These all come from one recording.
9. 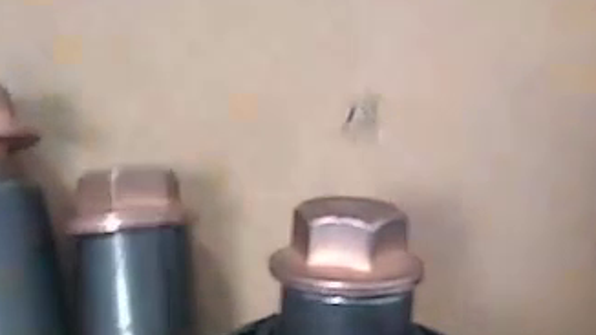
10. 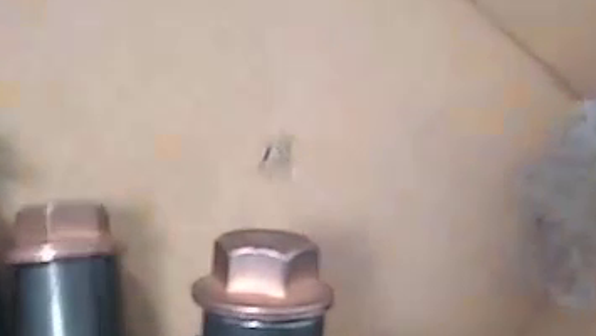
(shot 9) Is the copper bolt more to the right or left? Left.
